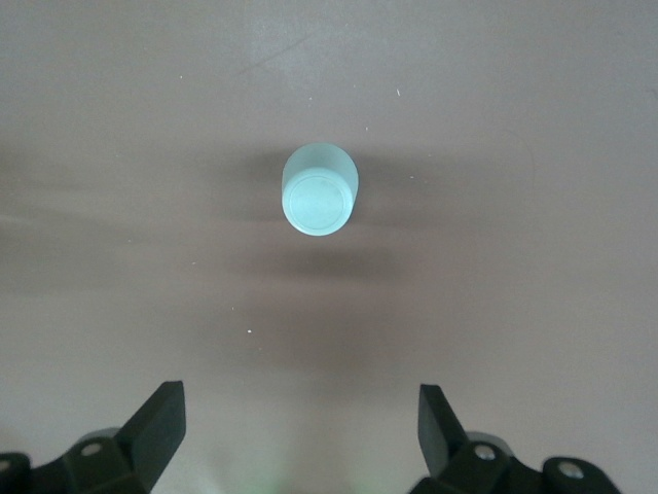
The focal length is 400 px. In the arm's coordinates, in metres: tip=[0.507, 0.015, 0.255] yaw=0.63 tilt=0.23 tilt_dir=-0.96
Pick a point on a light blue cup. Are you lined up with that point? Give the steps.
Light blue cup: pixel (321, 175)
Spot straight below the gripper: (319, 221)
Offset right in the image ≈ 0.004 m
Offset up in the image ≈ 0.060 m
Image right, in the arm's axes = (cos(yaw), sin(yaw)) = (cos(0.63), sin(0.63)) = (0.808, 0.589)
Image up, in the arm's axes = (-sin(yaw), cos(yaw)) = (-0.589, 0.808)
Move = offset right * image right + offset up * image up = 0.004 * (0.808, 0.589) + 0.060 * (-0.589, 0.808) = (-0.032, 0.051) m
Goal = tip + move = (0.507, 0.015) + (-0.032, 0.051) = (0.475, 0.066) m
Length of the move = sqrt((-0.032)^2 + 0.051^2) = 0.060 m
Lined up (within 0.02 m)? 0.060 >= 0.02, so no
